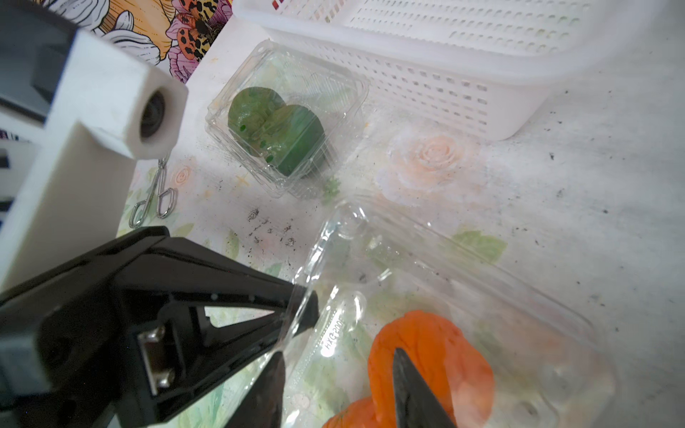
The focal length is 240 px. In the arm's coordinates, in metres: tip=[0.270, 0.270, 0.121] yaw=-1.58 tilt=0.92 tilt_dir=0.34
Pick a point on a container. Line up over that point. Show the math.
Container: at (541, 355)
Where the gripper would land: (377, 348)
Gap right in the picture ≈ 0.094 m
Gap up in the picture ≈ -0.004 m
Picture right, in the arm's axes = (cos(yaw), sin(yaw)) = (cos(-1.58), sin(-1.58)) = (-0.009, -1.000)
Picture up, in the arm's axes = (-sin(yaw), cos(yaw)) = (1.000, -0.009)
Move = gap right * picture right + gap up * picture up = 0.094 * (-0.009, -1.000) + (-0.004) * (1.000, -0.009) = (-0.005, -0.094) m
Target = tip + move = (0.270, 0.270) + (-0.005, -0.094) = (0.265, 0.176) m
Distance to move = sqrt((-0.005)^2 + (-0.094)^2) = 0.094 m
Already lined up (within 0.02 m)? 0.094 >= 0.02, so no
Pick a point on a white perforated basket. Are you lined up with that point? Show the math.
White perforated basket: at (467, 61)
Where the gripper would land: (377, 348)
Gap right in the picture ≈ 0.071 m
Gap up in the picture ≈ 0.137 m
Picture right, in the arm's axes = (cos(yaw), sin(yaw)) = (cos(-1.58), sin(-1.58)) = (-0.009, -1.000)
Picture up, in the arm's axes = (-sin(yaw), cos(yaw)) = (1.000, -0.009)
Move = gap right * picture right + gap up * picture up = 0.071 * (-0.009, -1.000) + 0.137 * (1.000, -0.009) = (0.136, -0.072) m
Target = tip + move = (0.270, 0.270) + (0.136, -0.072) = (0.406, 0.198) m
Distance to move = sqrt(0.136^2 + (-0.072)^2) = 0.154 m
Lined up (within 0.02 m)? 0.154 >= 0.02, so no
